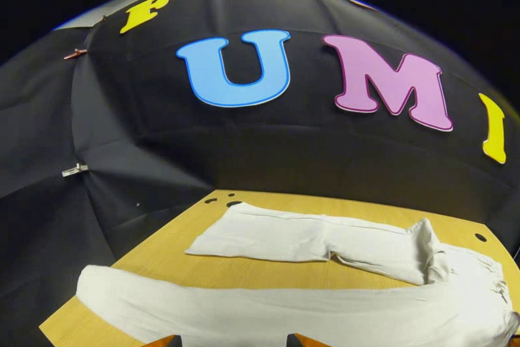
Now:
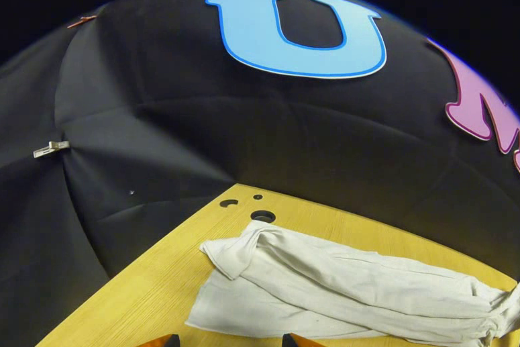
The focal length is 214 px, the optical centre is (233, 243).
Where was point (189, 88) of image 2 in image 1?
[173, 124]
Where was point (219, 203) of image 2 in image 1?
[203, 202]
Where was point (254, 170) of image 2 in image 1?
[226, 177]
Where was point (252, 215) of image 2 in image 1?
[227, 205]
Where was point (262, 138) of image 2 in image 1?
[225, 153]
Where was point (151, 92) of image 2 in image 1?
[147, 128]
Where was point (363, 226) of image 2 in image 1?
[308, 200]
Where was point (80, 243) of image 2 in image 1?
[99, 245]
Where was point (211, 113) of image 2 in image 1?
[190, 140]
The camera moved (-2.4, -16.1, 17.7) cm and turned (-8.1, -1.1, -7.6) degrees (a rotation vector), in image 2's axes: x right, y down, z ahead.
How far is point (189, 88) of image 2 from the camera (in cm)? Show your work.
Match in image 1: (173, 124)
Lens distortion: too large to triangulate
Estimated depth ≈ 34.0 cm
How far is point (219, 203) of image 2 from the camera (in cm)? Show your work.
Match in image 1: (203, 202)
Lens distortion: too large to triangulate
Estimated depth ≈ 50.2 cm
